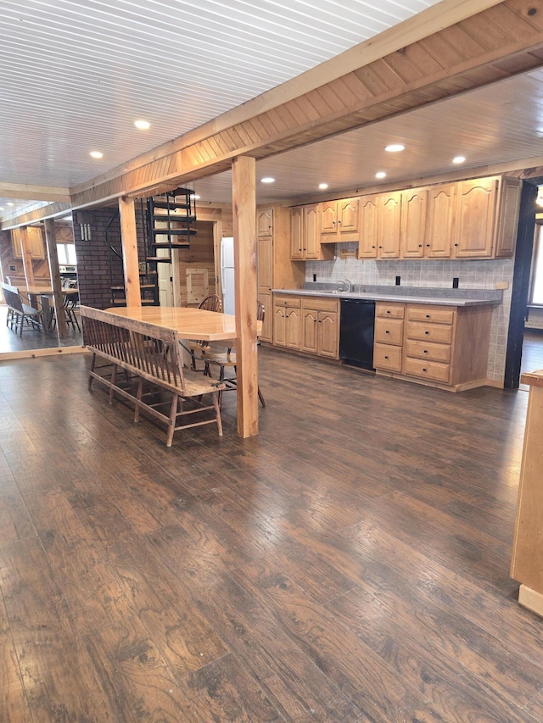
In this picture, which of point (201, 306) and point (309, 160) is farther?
point (201, 306)

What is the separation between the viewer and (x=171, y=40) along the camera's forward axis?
86.1 inches

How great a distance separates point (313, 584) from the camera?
190 centimetres

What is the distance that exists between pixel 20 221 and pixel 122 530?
27.9 feet

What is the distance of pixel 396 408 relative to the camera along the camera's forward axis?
4238mm

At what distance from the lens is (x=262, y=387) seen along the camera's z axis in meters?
4.89

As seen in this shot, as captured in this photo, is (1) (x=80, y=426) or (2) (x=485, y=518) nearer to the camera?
(2) (x=485, y=518)

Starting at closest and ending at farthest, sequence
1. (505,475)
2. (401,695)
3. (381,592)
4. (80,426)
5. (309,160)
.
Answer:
(401,695)
(381,592)
(505,475)
(80,426)
(309,160)

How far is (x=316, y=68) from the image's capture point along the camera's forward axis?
2.43 metres

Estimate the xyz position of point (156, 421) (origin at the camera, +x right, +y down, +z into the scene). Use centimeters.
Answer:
(-99, 52, 393)

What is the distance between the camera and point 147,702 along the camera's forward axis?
1.38 metres

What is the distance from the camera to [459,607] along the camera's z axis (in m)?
1.77

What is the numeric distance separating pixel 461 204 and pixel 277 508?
3805 mm

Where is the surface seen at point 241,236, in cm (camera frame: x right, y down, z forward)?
(-22, -91, 334)

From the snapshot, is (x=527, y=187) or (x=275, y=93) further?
(x=527, y=187)

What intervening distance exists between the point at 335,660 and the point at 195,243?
27.1 ft

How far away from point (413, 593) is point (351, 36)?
2.48 metres

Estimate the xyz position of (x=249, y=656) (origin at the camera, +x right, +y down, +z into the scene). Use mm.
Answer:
(-73, 1001, 1550)

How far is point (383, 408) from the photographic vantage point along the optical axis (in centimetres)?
423

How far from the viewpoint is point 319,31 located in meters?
2.09

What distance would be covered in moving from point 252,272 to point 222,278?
4675 mm

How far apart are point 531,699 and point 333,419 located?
8.53 feet

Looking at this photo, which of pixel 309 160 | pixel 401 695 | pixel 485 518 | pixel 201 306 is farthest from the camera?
pixel 201 306
